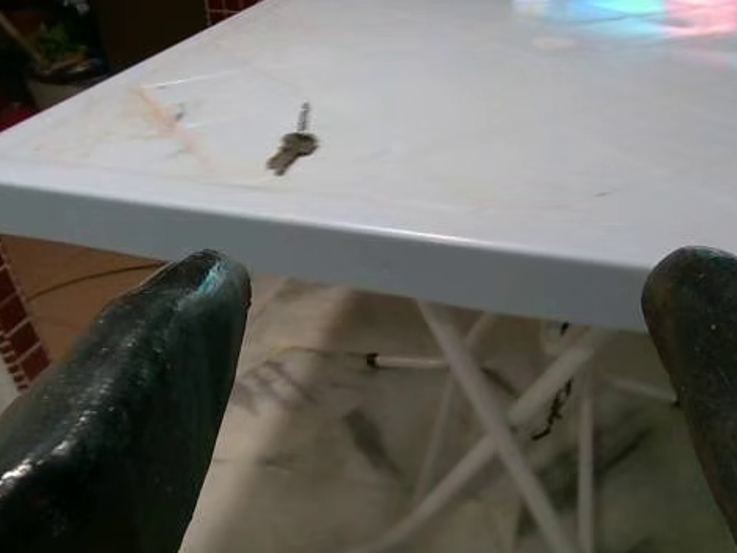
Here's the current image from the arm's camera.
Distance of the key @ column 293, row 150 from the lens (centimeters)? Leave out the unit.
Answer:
42.2
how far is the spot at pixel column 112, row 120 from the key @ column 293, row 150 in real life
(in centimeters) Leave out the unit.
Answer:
16.2
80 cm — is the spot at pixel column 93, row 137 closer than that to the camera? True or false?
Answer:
true
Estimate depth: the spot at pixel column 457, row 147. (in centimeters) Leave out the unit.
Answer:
42.4
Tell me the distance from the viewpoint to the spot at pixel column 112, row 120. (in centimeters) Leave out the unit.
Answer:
48.6
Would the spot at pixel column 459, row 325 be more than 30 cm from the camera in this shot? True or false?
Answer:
true
